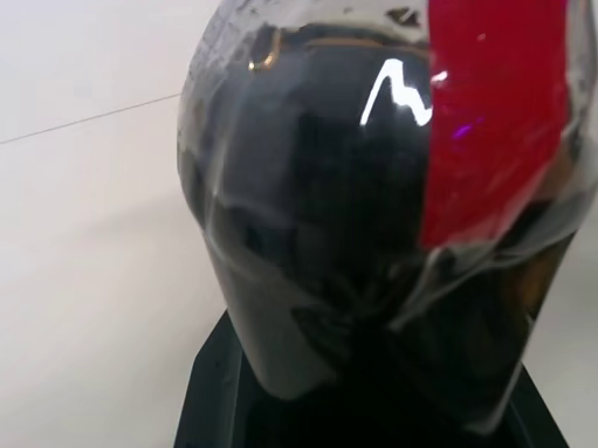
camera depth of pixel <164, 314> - 16.1 centimetres
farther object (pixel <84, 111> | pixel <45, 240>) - pixel <84, 111>
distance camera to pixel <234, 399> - 6.1 centimetres
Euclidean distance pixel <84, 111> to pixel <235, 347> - 23.7 centimetres
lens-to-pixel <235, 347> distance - 6.9 centimetres
